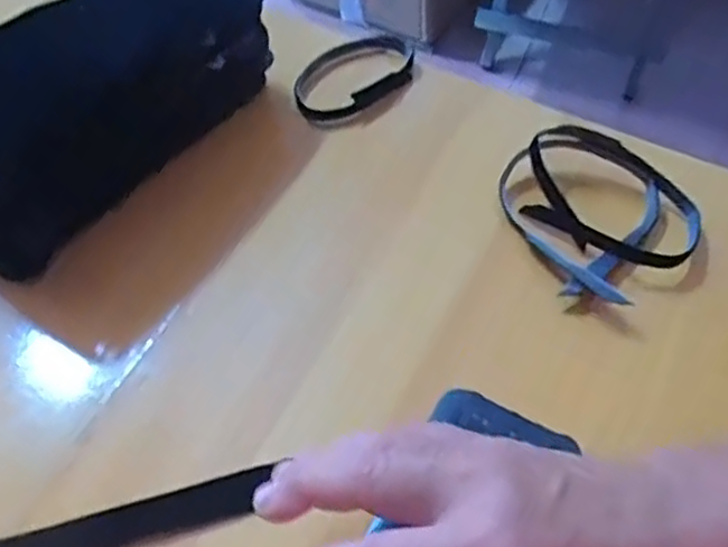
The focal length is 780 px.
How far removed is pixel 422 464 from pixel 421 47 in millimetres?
1099

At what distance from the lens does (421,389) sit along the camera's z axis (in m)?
0.526

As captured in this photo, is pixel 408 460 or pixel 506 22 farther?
pixel 506 22

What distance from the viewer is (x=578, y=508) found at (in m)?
0.264

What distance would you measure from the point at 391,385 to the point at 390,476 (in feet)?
0.832

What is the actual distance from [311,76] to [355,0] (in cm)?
86.2

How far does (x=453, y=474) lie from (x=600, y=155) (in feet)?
0.811

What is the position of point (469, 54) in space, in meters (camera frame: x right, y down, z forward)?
(0.171, -0.354, 1.257)

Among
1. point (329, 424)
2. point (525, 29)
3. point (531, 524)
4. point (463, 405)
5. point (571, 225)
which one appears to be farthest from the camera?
point (525, 29)

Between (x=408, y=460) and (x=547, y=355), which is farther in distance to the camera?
(x=547, y=355)

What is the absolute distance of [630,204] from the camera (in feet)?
1.479

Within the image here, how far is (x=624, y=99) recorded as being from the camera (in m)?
1.231

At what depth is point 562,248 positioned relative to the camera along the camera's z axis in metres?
0.425

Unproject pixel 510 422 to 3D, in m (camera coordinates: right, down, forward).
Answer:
(0.069, 0.070, 0.365)

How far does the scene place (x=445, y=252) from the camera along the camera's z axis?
1.736 ft

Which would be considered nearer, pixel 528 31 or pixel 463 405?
pixel 463 405

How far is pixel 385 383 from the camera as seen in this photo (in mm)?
519

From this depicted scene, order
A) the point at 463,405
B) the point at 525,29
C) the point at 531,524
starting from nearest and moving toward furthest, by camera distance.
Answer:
the point at 531,524, the point at 463,405, the point at 525,29

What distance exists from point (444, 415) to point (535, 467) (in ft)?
0.326

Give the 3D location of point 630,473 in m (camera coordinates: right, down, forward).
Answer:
(0.095, 0.071, 0.276)

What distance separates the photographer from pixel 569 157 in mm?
450

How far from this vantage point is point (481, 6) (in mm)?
1205

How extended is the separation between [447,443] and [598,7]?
1338 millimetres
